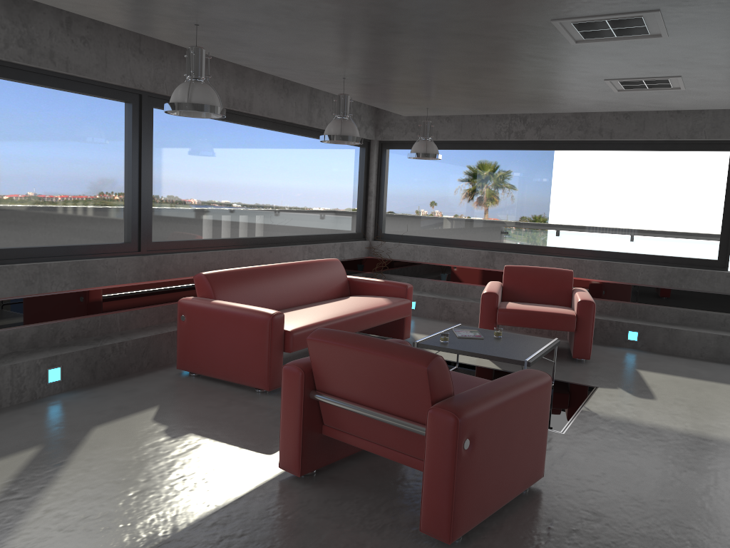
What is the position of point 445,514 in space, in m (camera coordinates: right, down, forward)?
(0.37, 1.10, 2.89)

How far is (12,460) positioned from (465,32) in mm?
3695

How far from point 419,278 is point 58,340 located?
5.22 meters

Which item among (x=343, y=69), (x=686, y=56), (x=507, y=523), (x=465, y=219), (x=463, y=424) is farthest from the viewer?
(x=465, y=219)

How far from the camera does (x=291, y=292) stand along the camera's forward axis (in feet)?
21.0

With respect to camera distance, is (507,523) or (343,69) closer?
(507,523)

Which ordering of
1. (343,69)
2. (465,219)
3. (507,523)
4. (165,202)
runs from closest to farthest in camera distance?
(507,523) < (343,69) < (165,202) < (465,219)

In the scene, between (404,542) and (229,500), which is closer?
(404,542)

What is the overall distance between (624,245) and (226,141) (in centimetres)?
500

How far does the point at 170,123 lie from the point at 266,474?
3.85m

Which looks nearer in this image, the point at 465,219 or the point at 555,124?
the point at 555,124

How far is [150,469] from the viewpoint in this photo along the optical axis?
362 cm

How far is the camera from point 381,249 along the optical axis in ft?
31.0

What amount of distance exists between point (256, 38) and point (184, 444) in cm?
273

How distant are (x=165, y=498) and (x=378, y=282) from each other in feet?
13.9

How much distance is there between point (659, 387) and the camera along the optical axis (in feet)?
19.2

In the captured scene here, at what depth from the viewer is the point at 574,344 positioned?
6.64 metres

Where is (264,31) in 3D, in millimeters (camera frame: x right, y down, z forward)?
(-658, -1579, 4124)

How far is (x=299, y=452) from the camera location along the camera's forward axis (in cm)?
350

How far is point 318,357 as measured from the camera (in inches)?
134

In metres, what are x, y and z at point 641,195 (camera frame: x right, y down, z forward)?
(3.41, -0.97, 7.80)

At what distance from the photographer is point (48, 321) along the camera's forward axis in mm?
5062

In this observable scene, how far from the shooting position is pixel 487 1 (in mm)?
3277
